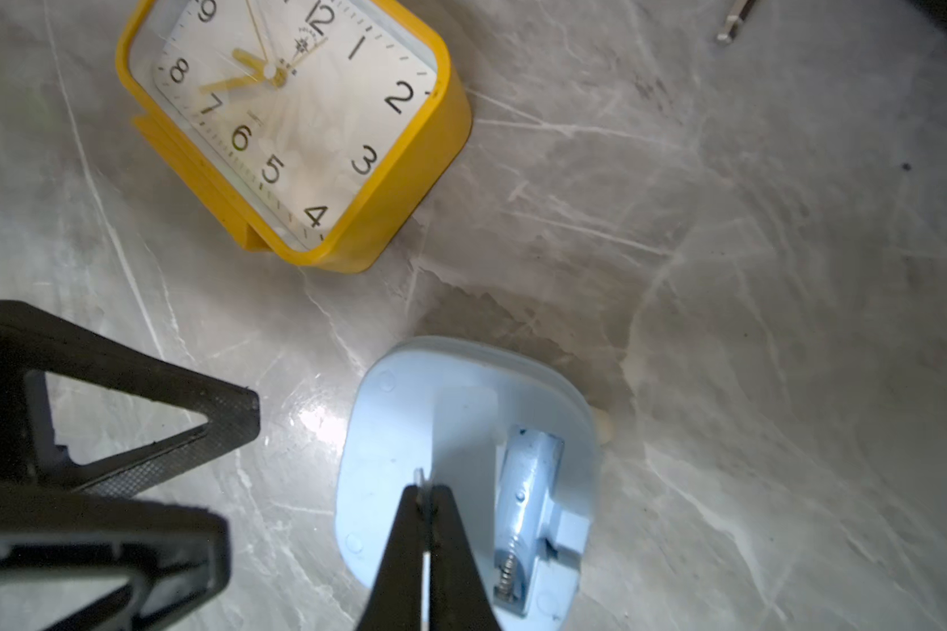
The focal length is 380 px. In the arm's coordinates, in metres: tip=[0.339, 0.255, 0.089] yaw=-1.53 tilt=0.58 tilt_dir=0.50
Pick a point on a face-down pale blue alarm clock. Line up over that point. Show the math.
Face-down pale blue alarm clock: pixel (398, 421)
Where the gripper would land: (474, 422)
Error right in the image ≈ -0.022 m
Error up in the image ≈ 0.008 m
Image right, in the arm's axes = (cos(yaw), sin(yaw)) = (cos(-1.53), sin(-1.53)) = (0.041, -0.999)
Image up, in the arm's axes = (-sin(yaw), cos(yaw)) = (0.999, 0.041)
Move = error right × image right + error up × image up = -0.022 × (0.041, -0.999) + 0.008 × (0.999, 0.041) = (0.007, 0.022) m
Target = tip + move = (0.339, 0.255) + (0.007, 0.022) = (0.346, 0.277) m
Length of the move = √(0.007² + 0.022²) = 0.023 m
Lined up before moving (within 0.02 m)? 0.023 ≥ 0.02, so no
